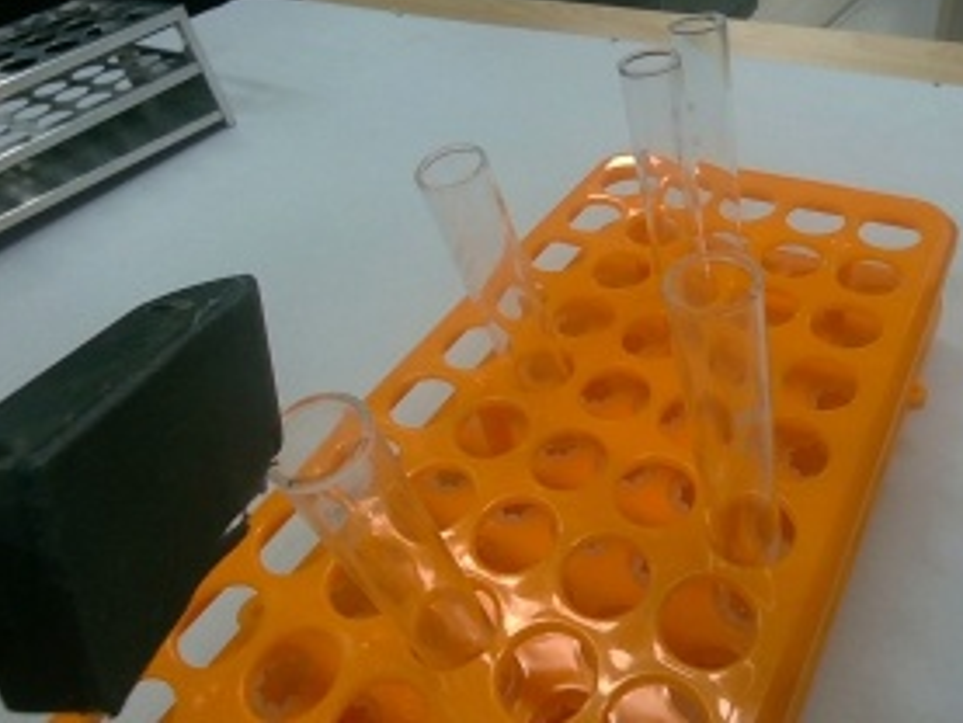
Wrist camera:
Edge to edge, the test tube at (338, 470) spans 14 mm.
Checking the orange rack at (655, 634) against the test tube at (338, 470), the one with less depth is the test tube.
